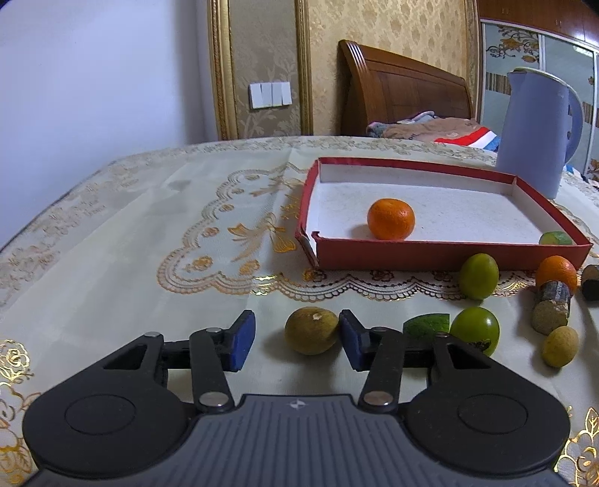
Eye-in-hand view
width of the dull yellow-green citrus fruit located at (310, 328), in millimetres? For the dull yellow-green citrus fruit located at (310, 328), the width is 29 millimetres.
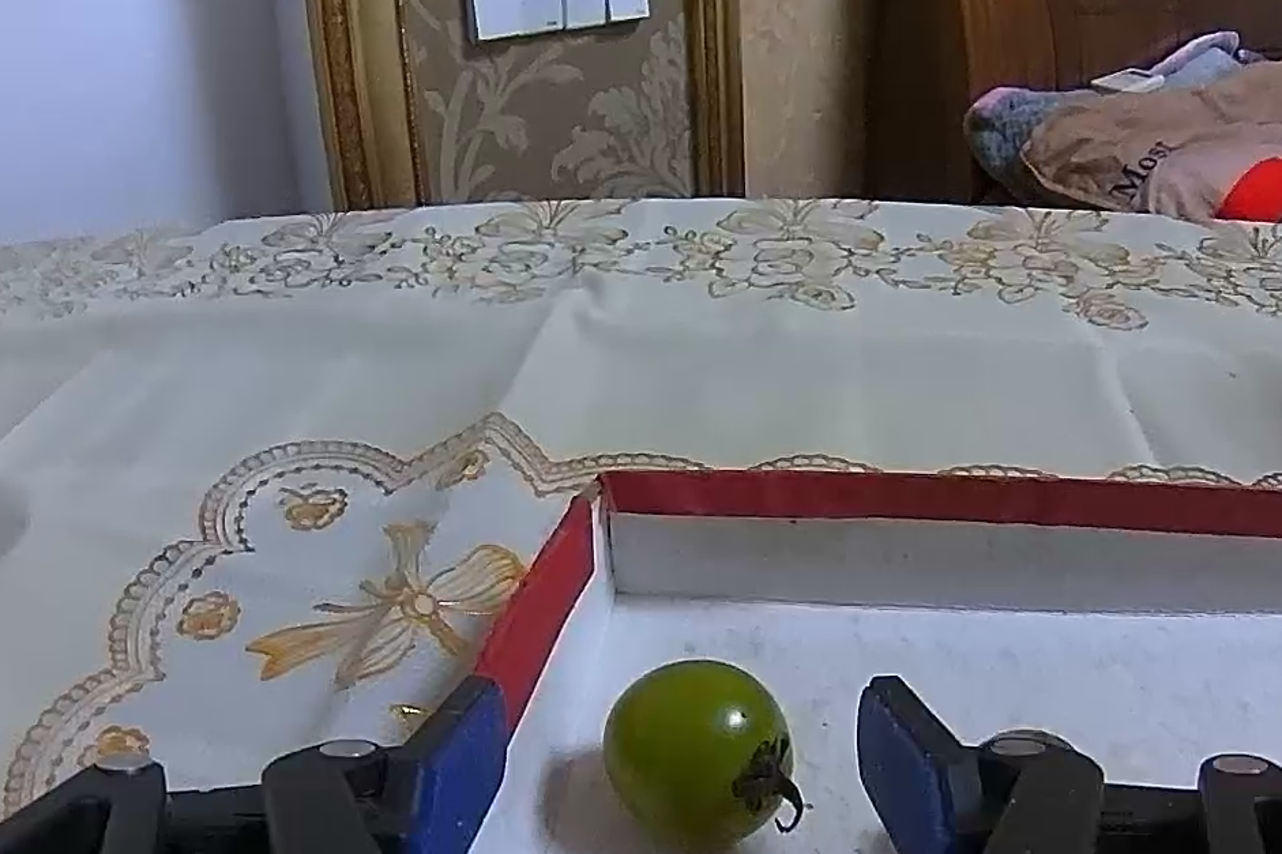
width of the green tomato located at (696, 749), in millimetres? For the green tomato located at (696, 749), the width is 32 millimetres.
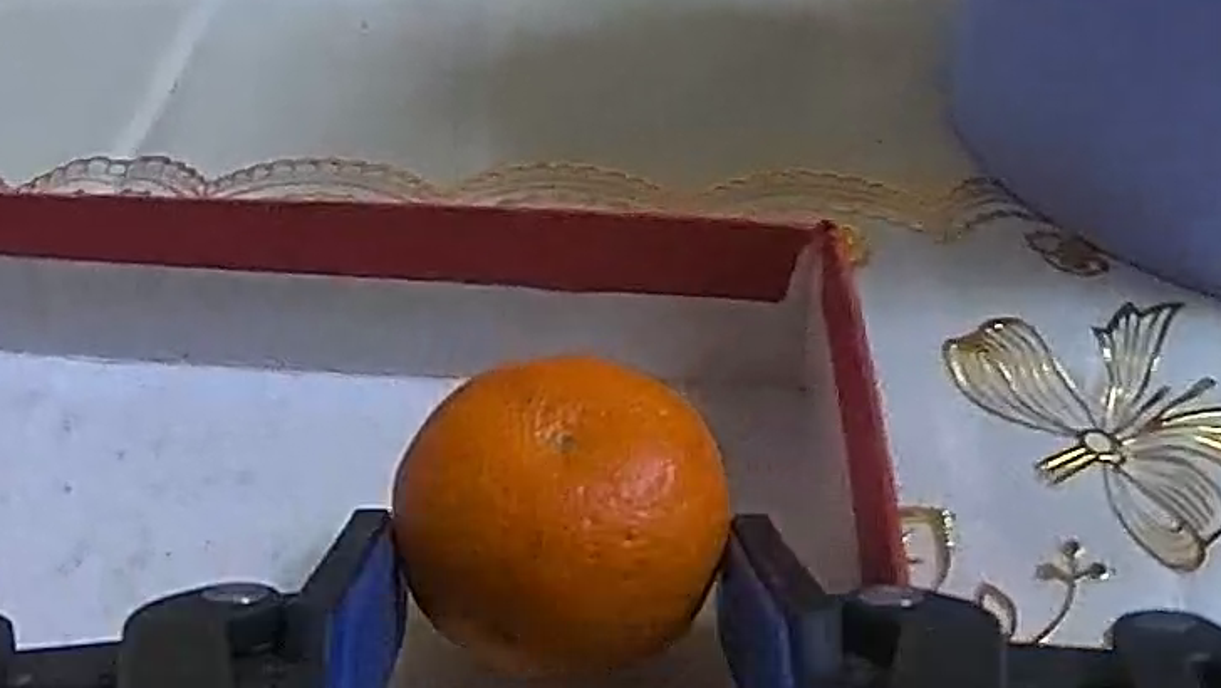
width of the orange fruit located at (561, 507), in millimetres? For the orange fruit located at (561, 507), the width is 36 millimetres.
